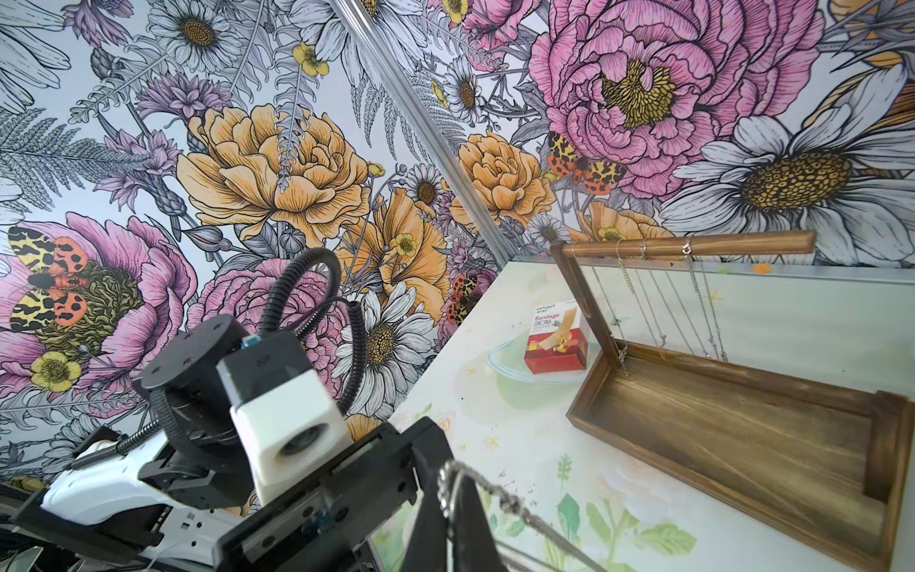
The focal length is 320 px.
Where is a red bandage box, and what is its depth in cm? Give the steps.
Location: (557, 340)
Edge pixels: (552, 304), (558, 371)
Size in pixels = sqrt((558 - 552)^2 + (371 - 304)^2) = 67 px
True size ≈ 12.9 cm
Distance from the camera = focal length * true size / size in pixels = 320 * 12.9 / 67 = 61.6 cm
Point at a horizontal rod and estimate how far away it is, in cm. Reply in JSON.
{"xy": [786, 241], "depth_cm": 25.5}
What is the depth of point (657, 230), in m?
0.61
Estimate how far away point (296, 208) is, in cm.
69.9
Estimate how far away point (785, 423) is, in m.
0.37
